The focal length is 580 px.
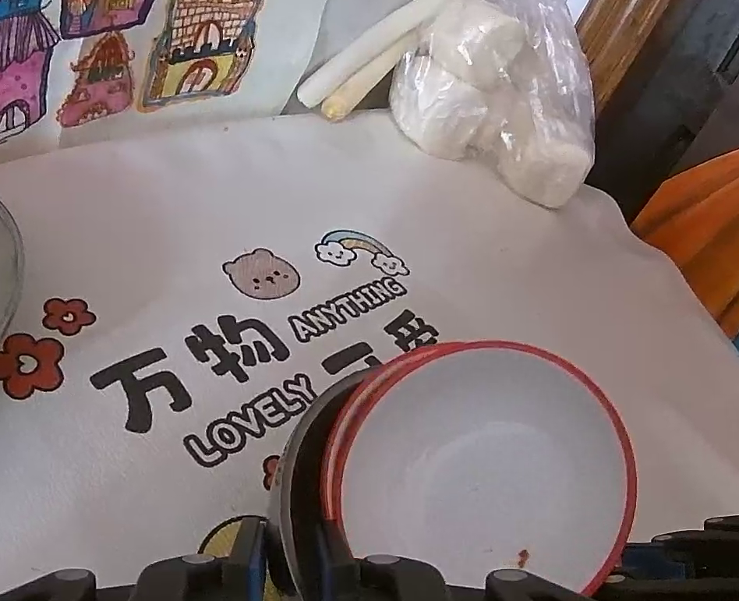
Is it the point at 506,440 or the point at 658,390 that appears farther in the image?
the point at 658,390

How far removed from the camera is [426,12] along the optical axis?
1.501 ft

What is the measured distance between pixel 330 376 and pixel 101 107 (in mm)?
208

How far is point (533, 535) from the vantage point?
6.04 inches

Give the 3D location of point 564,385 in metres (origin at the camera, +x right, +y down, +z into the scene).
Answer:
(0.058, 0.023, 0.165)

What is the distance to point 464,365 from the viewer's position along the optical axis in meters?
0.16

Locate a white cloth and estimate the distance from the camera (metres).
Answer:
(147,196), 0.293 metres

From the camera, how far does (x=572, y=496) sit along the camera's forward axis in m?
0.16

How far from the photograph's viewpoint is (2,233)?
7.32 inches

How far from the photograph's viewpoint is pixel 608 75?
60.4cm

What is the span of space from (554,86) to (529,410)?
0.38 m

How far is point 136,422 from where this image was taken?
0.19 m

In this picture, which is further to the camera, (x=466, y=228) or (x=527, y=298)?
(x=466, y=228)

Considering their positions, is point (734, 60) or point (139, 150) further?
point (734, 60)

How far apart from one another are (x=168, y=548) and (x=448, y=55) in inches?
16.56

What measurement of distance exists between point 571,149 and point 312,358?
34.6 cm

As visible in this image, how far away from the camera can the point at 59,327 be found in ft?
0.68

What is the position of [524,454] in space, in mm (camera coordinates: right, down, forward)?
(46, 44, 163)
